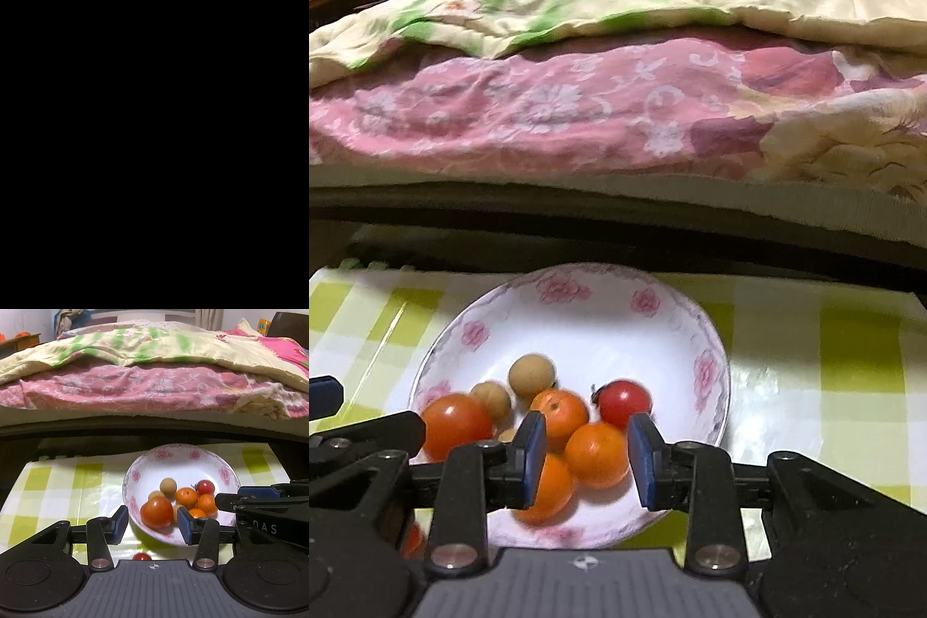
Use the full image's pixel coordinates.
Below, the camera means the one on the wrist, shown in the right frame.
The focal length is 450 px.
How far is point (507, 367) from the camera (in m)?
0.280
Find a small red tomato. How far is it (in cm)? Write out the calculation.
Location: (625, 402)
Edge pixels: (599, 415), (648, 390)
Span in the image = sqrt((648 - 599)^2 + (415 - 390)^2) = 55 px
Physical span ≈ 2.8 cm
Depth = focal length * physical span / span in the image = 450 * 2.8 / 55 = 22.9 cm
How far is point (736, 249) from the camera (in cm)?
26.0
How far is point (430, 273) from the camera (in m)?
0.365
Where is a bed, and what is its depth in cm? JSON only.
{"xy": [641, 101], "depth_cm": 22.3}
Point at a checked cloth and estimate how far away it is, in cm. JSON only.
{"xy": [851, 383], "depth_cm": 22.5}
